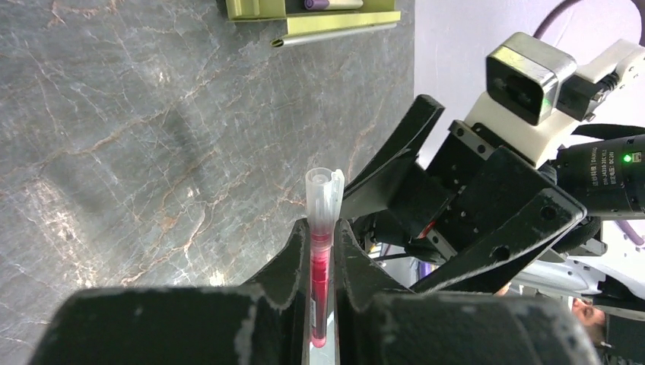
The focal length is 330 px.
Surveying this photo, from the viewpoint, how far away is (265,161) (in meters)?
0.323

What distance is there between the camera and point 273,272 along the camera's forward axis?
86mm

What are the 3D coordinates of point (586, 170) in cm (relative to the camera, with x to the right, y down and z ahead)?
(17.9, -0.9, 22.5)

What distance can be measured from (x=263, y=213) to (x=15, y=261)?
0.623ft

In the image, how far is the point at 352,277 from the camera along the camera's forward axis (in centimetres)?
8.1

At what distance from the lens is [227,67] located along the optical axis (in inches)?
10.50

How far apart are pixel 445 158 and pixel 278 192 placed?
6.84 inches

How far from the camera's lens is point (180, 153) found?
23.9 centimetres

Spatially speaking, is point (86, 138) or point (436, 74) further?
point (436, 74)

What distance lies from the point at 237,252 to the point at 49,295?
143 millimetres

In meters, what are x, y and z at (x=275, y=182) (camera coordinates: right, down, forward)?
(-0.054, -0.001, 0.340)

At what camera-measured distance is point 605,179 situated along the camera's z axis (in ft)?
0.711

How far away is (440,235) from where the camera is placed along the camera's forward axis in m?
0.248

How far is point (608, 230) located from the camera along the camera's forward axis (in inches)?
12.67

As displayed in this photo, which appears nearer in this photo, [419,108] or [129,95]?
[129,95]

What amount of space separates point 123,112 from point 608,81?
0.277 meters

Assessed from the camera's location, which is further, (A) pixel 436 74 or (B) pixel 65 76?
(A) pixel 436 74

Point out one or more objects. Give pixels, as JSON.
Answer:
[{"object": "pen", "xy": [320, 252]}]
